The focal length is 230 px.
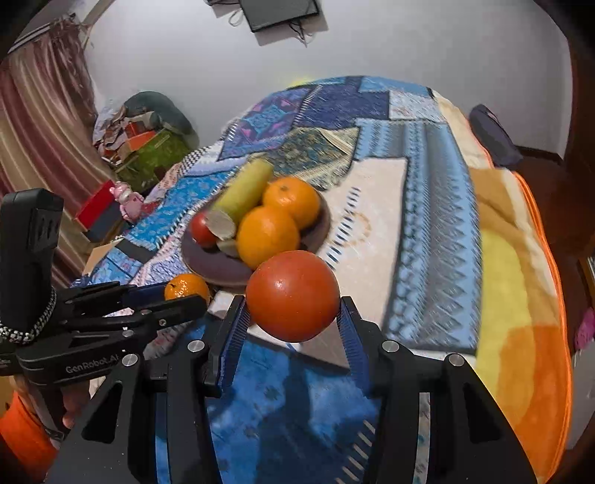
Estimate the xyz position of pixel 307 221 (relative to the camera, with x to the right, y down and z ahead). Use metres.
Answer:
(0.019, -0.029, 0.258)

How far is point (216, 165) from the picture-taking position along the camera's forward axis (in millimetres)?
537

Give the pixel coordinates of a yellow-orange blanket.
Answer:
[521,298]

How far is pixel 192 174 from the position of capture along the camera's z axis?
566mm

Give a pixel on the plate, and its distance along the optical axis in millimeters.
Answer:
(216, 266), 260 millimeters

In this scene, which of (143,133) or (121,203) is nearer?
(121,203)

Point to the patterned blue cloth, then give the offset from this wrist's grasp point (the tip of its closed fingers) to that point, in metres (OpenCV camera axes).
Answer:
(409,186), offset (0.139, -0.108, 0.110)

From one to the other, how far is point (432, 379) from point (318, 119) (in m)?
0.511

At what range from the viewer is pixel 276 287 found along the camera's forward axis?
99 millimetres

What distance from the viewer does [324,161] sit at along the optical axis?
1.190ft

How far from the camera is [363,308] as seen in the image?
18.9 centimetres

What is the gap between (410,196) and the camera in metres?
0.230

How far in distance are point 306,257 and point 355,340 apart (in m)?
0.044

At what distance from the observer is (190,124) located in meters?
1.424

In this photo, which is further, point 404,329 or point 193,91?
point 193,91

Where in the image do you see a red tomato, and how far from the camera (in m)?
(293, 296), 0.096 m

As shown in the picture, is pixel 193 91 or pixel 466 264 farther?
pixel 193 91

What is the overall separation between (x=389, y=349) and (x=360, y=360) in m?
0.012

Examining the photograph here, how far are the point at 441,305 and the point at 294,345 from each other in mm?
129

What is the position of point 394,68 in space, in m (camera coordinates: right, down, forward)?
(0.598, -1.025, 0.921)

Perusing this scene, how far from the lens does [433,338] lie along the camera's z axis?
14.6 cm
